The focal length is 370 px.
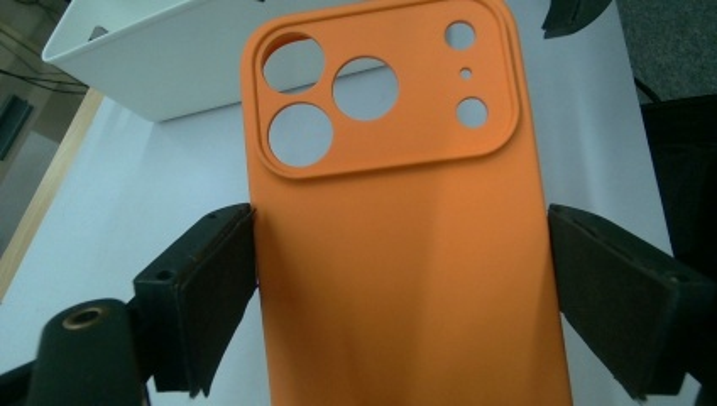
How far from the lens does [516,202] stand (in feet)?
0.276

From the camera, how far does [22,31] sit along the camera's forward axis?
120.1cm

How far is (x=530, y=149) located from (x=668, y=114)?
1.307 feet

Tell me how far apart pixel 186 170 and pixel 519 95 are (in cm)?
28.9

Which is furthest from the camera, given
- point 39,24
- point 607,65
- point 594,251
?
point 39,24

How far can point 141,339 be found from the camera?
0.062 m

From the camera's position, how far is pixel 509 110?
0.084m

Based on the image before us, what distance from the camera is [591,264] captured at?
71 millimetres

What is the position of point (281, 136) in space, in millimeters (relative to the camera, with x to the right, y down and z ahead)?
(-59, -51, 280)

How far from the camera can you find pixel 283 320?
86 millimetres

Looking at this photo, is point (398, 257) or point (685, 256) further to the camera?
point (685, 256)

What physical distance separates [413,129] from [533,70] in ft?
0.553

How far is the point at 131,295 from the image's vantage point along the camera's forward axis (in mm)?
274

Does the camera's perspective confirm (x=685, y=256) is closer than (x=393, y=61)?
No

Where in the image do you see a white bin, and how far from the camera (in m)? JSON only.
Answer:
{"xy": [144, 51], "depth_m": 0.261}

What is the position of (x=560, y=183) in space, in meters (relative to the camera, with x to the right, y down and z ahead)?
(0.101, -0.010, 0.183)

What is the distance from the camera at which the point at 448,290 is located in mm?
84

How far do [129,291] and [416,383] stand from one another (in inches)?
10.65
